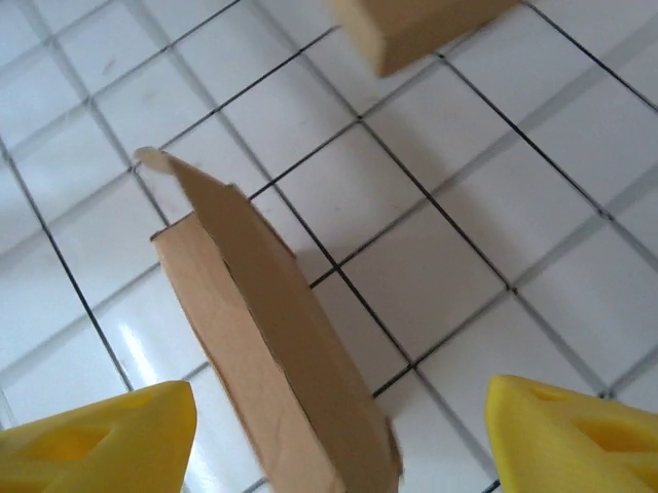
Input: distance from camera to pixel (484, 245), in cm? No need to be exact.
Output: Its depth is about 33 centimetres.
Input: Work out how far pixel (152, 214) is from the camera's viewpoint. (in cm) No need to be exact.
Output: Approximately 38 centimetres.
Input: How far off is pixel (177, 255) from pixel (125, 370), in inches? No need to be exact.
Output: ~8 inches
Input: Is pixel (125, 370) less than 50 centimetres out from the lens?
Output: Yep
